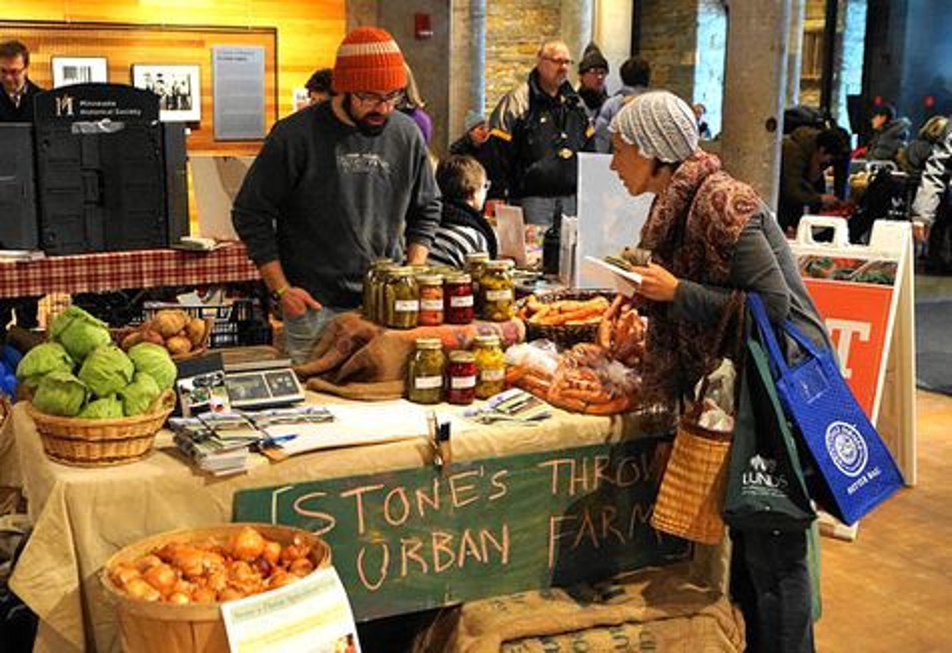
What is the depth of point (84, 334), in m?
2.609
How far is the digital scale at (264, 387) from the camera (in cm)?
296.9
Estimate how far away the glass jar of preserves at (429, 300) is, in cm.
309.0
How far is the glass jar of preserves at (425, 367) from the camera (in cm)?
302.3
